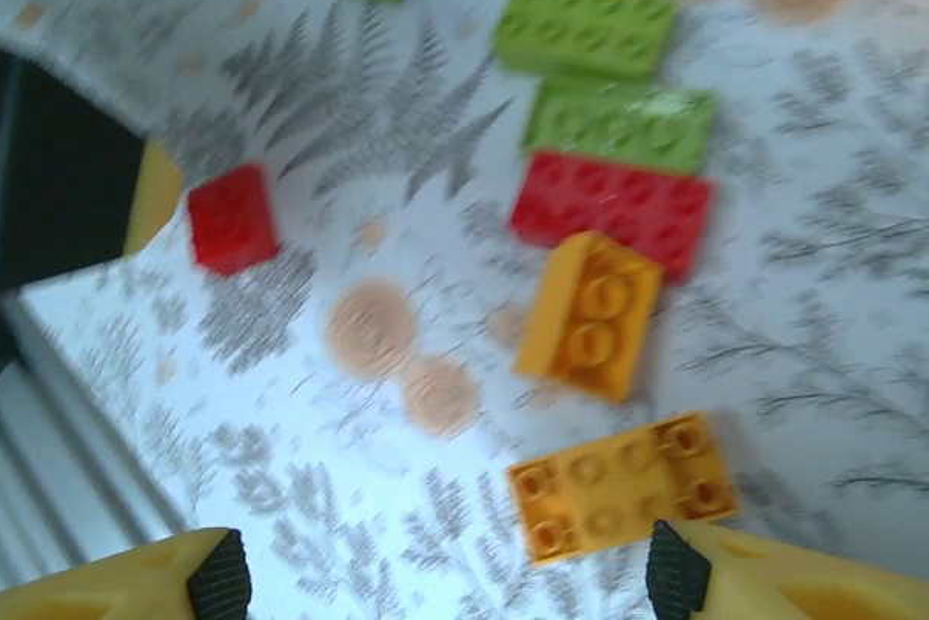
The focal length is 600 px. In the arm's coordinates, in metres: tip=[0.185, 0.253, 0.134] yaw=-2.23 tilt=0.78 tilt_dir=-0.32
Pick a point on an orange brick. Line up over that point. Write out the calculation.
Orange brick: at (621, 486)
Where the gripper would land: (548, 527)
Error right in the image ≈ 0.023 m
Error up in the image ≈ 0.011 m
Image right, in the arm's axes = (cos(yaw), sin(yaw)) = (cos(-2.23), sin(-2.23)) = (-0.612, -0.790)
Image up, in the arm's axes = (-sin(yaw), cos(yaw)) = (0.790, -0.612)
Move = error right × image right + error up × image up = 0.023 × (-0.612, -0.790) + 0.011 × (0.790, -0.612) = (-0.005, -0.025) m
Goal = tip + move = (0.185, 0.253) + (-0.005, -0.025) = (0.180, 0.228) m
Distance to move = √((-0.005)² + (-0.025)²) = 0.025 m
Lined up before moving (within 0.02 m)? 0.025 ≥ 0.02, so no
